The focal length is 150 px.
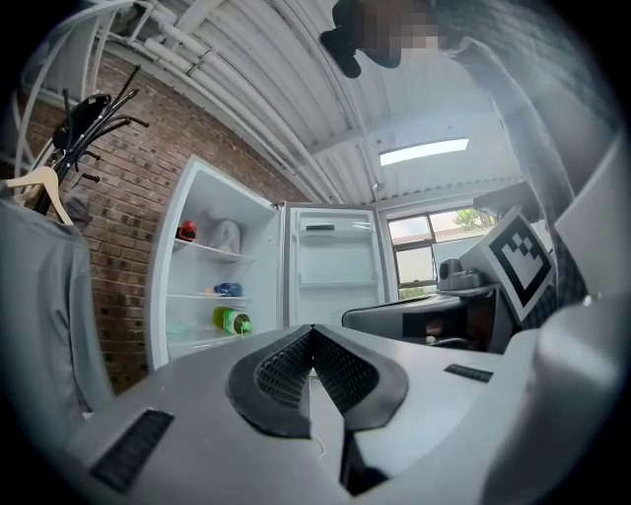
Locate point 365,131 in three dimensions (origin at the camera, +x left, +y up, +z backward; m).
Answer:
(-0.546, 1.301, -1.300)

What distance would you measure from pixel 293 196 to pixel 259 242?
1326 mm

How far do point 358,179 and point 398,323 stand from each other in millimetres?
2684

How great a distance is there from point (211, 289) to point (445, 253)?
3087 millimetres

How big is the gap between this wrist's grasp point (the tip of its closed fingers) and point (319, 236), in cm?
54.3

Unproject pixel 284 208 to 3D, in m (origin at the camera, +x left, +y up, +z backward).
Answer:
(0.144, 0.208, -0.688)

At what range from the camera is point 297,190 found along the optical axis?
1984 mm

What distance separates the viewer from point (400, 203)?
268.9 centimetres

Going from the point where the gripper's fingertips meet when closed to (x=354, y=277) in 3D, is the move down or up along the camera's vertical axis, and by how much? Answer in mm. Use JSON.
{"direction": "down", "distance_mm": 56}

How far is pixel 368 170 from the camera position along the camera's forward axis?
212.5 centimetres

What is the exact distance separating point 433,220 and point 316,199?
255.7 centimetres

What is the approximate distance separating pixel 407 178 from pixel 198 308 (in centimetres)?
320.8

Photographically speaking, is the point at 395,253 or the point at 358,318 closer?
the point at 358,318

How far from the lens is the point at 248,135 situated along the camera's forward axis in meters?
1.160

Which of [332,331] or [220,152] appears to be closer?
[332,331]

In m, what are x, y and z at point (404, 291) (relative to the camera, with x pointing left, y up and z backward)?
(-1.822, -0.799, -2.689)

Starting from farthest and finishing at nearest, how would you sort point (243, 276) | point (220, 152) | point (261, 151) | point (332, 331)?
point (261, 151), point (220, 152), point (243, 276), point (332, 331)

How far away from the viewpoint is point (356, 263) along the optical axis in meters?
0.632

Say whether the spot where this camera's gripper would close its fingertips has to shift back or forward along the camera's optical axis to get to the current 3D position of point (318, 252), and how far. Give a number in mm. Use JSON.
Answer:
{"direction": "forward", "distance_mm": 521}

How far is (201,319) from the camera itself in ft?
2.091

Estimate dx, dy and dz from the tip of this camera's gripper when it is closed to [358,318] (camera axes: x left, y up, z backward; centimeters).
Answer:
(-3.0, -0.4, -1.0)

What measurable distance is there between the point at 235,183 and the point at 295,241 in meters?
0.336

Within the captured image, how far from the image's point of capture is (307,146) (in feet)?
5.532

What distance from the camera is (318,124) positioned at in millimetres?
1408

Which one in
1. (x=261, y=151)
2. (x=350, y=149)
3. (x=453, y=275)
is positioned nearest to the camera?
(x=453, y=275)

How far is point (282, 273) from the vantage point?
61.3 centimetres

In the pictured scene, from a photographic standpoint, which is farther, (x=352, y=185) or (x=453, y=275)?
(x=352, y=185)
